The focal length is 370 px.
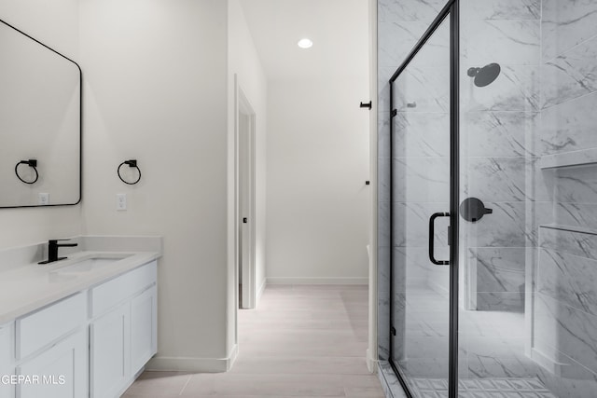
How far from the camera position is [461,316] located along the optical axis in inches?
57.4

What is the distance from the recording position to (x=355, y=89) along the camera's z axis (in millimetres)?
4734

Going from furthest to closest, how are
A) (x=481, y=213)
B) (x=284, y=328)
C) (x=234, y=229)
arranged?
(x=284, y=328) → (x=234, y=229) → (x=481, y=213)

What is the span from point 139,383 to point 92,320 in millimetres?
787

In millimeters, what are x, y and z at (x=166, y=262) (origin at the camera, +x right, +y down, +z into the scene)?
(-880, 423, 2436)

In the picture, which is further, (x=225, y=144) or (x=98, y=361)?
(x=225, y=144)

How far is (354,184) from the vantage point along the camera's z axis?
15.6 ft

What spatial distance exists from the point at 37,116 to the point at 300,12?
7.00 feet

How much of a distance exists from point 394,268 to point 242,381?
120 centimetres

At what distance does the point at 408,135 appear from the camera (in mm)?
2062

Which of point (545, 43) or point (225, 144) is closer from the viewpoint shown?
point (545, 43)

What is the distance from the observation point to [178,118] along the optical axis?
7.96 feet

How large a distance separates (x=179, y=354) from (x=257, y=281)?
5.55 feet

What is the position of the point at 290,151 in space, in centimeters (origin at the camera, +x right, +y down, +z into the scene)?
(-10, -62, 479)

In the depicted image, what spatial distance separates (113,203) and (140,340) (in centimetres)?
91

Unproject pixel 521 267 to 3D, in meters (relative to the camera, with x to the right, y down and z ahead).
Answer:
(0.97, 0.30, 1.58)

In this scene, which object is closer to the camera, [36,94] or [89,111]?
[36,94]

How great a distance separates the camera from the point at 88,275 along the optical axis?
1742 mm

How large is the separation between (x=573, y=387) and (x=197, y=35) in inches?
114

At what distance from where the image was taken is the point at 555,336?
174 centimetres

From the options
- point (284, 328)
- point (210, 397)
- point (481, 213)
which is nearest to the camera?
point (481, 213)

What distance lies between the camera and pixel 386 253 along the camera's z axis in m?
2.45

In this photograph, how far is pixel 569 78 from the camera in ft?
5.61
